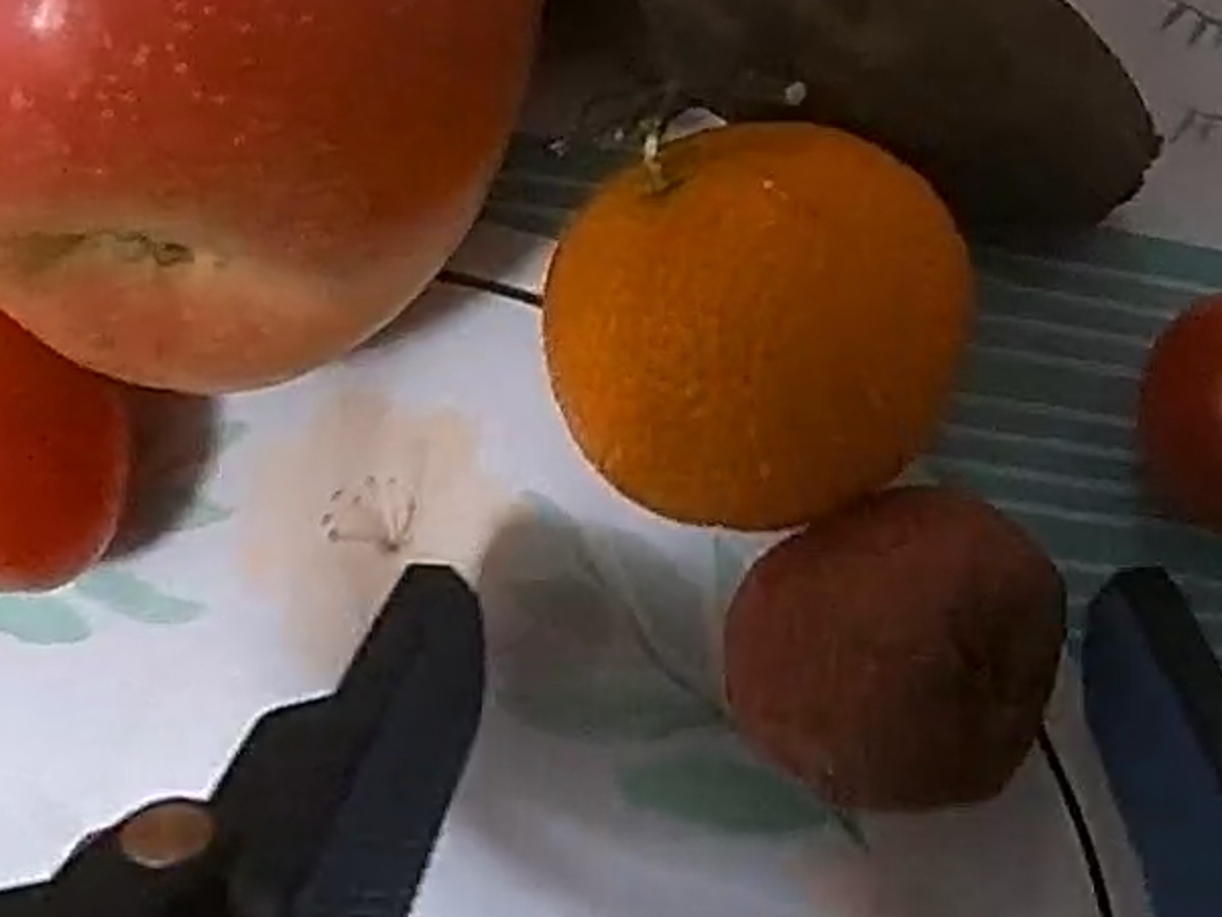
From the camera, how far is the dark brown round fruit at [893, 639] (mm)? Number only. 103
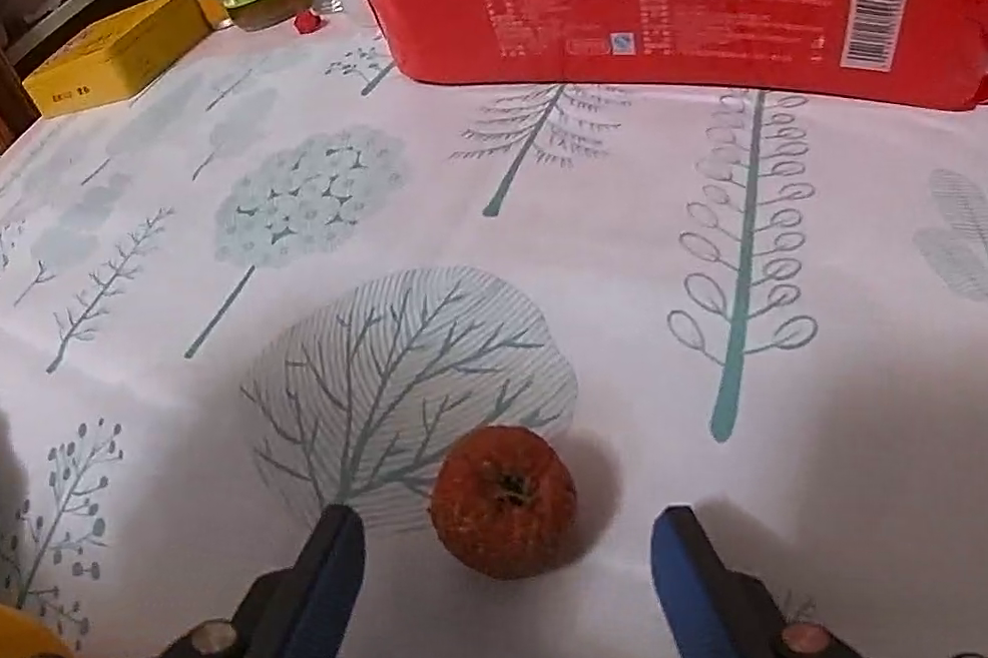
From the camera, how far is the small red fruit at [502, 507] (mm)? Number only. 116
